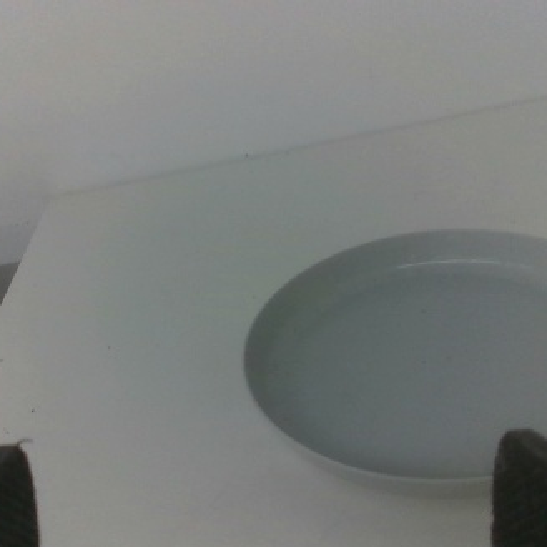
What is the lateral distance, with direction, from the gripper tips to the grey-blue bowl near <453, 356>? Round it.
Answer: Should be 0.10 m right.
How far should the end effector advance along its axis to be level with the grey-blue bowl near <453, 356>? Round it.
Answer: 0.23 m from the fingertips.
